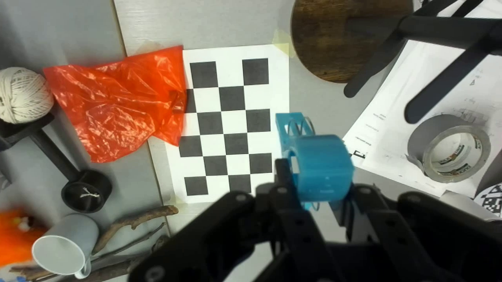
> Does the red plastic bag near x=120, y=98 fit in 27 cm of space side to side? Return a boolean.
true
